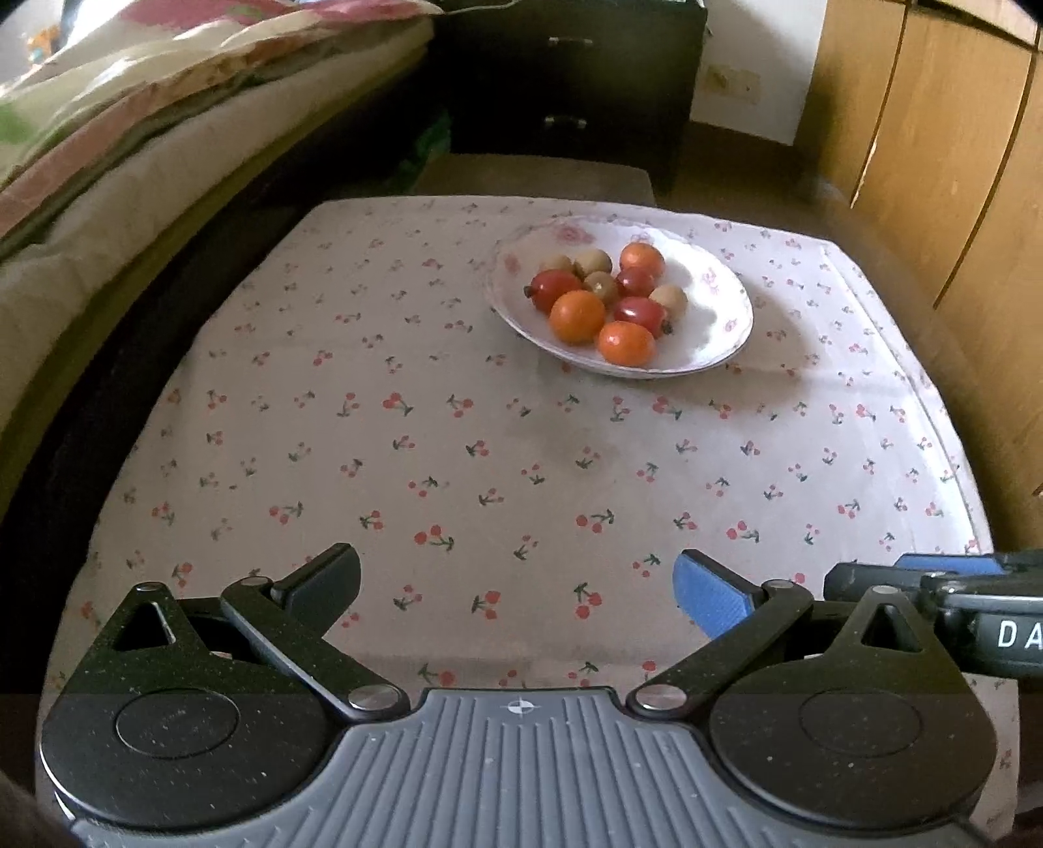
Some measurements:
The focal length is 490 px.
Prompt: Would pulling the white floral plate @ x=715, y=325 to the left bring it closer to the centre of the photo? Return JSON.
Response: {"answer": "yes"}

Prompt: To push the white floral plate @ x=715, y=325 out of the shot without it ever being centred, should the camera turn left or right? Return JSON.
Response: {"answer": "left"}

